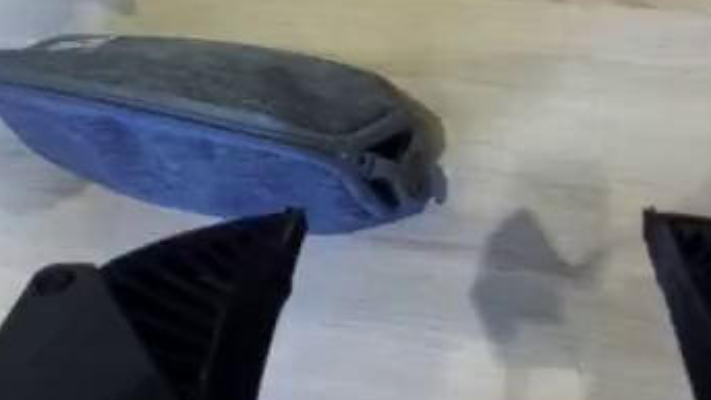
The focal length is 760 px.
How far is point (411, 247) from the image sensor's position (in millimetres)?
397

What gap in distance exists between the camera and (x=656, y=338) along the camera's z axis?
35.0 centimetres

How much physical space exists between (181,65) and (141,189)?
0.260 feet

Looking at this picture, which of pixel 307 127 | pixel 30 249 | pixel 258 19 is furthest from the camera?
pixel 30 249

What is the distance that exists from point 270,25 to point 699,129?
238 mm

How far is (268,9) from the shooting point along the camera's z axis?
434 millimetres

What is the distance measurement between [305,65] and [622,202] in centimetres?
16.9

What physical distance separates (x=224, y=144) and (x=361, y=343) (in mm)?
131

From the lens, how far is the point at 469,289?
38.5 cm

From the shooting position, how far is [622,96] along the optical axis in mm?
361

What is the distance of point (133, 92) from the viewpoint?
1.156 feet

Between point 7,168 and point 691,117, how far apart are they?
0.397 metres

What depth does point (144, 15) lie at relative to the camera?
463 millimetres

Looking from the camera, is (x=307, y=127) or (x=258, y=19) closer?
(x=307, y=127)

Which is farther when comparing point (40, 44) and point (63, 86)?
point (40, 44)

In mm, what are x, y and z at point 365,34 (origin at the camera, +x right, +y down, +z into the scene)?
(6, -90, 412)

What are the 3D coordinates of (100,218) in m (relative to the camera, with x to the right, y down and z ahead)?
(-0.145, 0.010, 0.466)

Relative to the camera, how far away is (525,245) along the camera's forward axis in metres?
0.375

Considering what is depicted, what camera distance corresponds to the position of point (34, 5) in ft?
1.615

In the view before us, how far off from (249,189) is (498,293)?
5.21 inches

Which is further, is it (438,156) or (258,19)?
(258,19)

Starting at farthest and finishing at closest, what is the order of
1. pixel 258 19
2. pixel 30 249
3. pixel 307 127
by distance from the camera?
pixel 30 249 → pixel 258 19 → pixel 307 127

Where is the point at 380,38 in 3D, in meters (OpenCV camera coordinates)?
(0.014, -0.088, 0.409)
